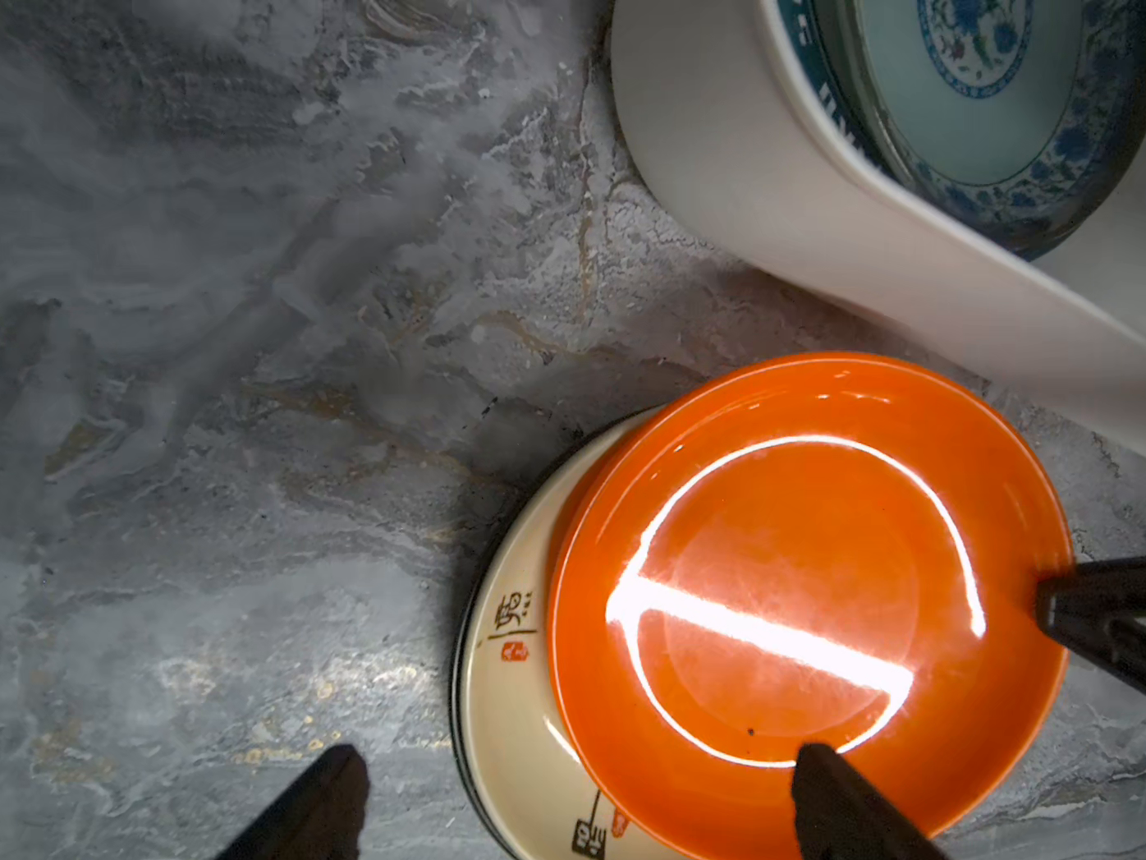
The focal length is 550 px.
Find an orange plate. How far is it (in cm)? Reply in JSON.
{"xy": [811, 542], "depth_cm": 16.9}
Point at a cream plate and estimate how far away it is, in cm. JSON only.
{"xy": [548, 816], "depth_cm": 16.7}
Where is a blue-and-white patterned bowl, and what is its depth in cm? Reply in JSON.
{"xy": [997, 100], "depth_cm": 18.7}
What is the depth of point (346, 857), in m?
0.09
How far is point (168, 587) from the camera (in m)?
0.14
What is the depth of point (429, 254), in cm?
15.0
